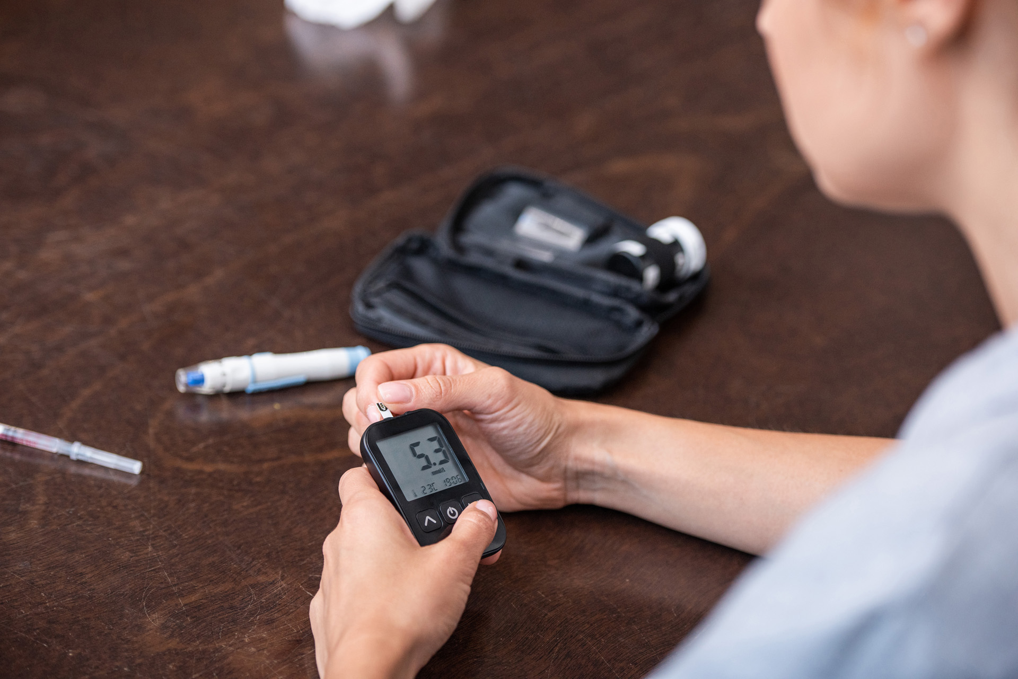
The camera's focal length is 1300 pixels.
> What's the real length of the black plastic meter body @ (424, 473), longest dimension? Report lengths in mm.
Somewhere around 81 millimetres.
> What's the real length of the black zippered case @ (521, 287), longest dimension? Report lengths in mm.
Somewhere around 182 millimetres.
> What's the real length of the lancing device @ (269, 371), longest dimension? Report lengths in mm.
Somewhere around 97 millimetres.
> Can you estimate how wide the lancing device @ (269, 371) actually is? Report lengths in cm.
1.8 centimetres or so.
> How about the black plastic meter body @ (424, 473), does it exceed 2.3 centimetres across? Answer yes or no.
Yes
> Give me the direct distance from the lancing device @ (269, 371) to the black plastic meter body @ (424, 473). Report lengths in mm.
Close to 121 millimetres.
